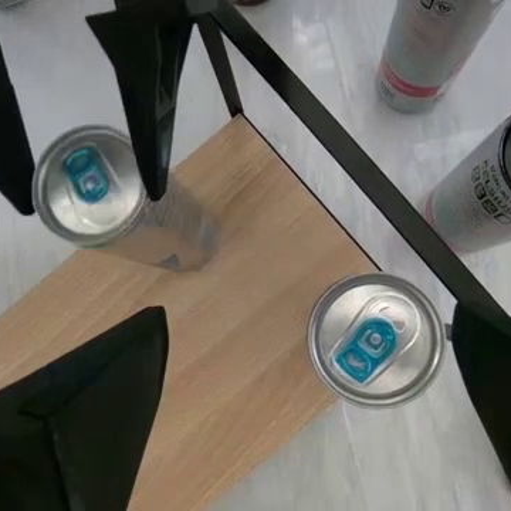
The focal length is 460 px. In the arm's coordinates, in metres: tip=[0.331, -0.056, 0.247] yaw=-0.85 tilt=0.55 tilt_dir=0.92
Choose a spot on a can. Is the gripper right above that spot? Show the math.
Can: at (375, 325)
Spot straight below the gripper: (314, 337)
Error right in the picture ≈ 0.022 m
Error up in the picture ≈ 0.004 m
Picture right, in the arm's axes = (cos(yaw), sin(yaw)) = (cos(-0.85), sin(-0.85)) = (0.660, -0.751)
Picture up, in the arm's axes = (-sin(yaw), cos(yaw)) = (0.751, 0.660)
Move = error right * picture right + error up * picture up = 0.022 * (0.660, -0.751) + 0.004 * (0.751, 0.660) = (0.018, -0.014) m
New position = tip + move = (0.331, -0.056) + (0.018, -0.014) = (0.349, -0.070) m
Distance to move = sqrt(0.018^2 + (-0.014)^2) = 0.023 m
Lined up (within 0.02 m)? 0.023 >= 0.02, so no
